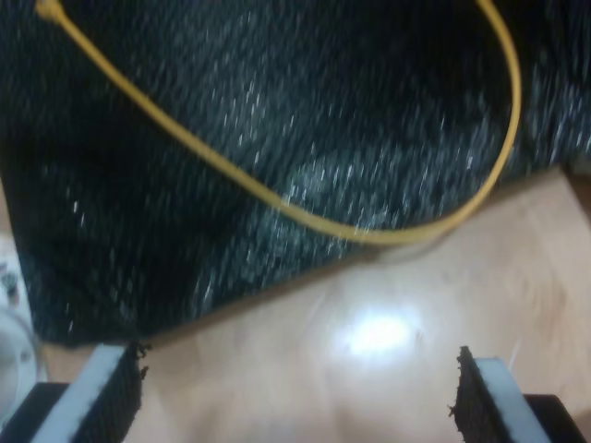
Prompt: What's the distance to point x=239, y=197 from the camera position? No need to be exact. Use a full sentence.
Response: The depth of point x=239, y=197 is 44 centimeters.

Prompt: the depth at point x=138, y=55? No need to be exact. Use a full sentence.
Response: Looking through the camera, point x=138, y=55 is about 47 centimeters away.

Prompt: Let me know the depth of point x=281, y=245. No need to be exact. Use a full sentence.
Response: The camera is separated from point x=281, y=245 by 43 centimeters.

